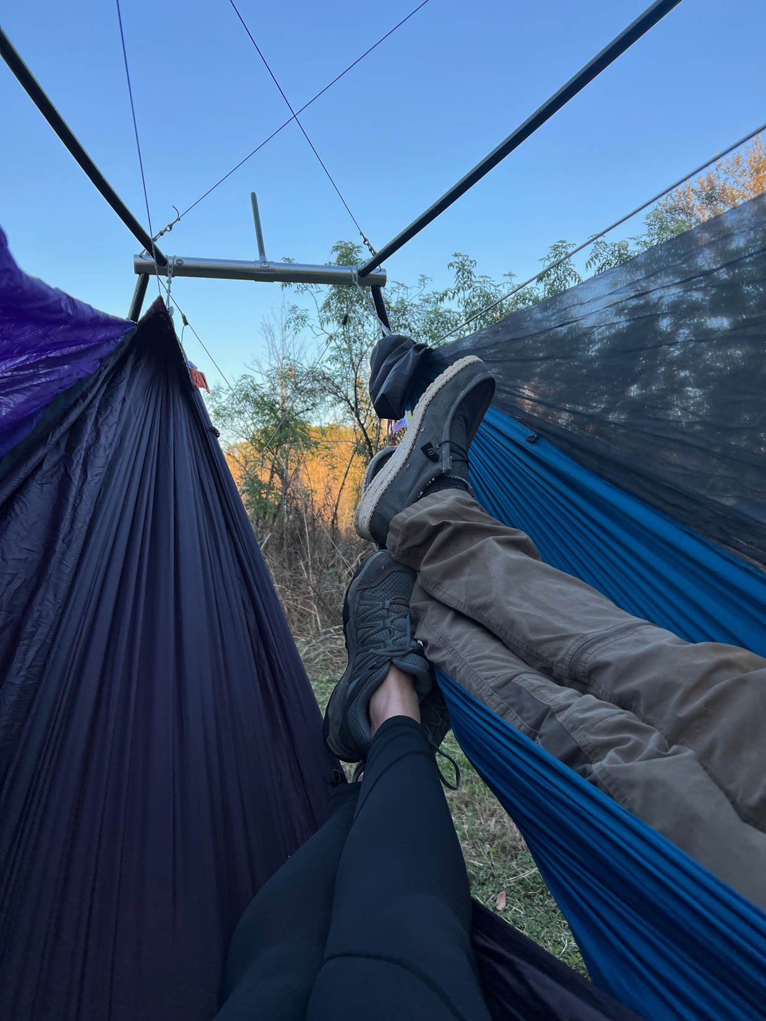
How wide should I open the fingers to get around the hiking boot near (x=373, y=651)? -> 99mm
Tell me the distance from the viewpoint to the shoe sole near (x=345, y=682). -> 785mm
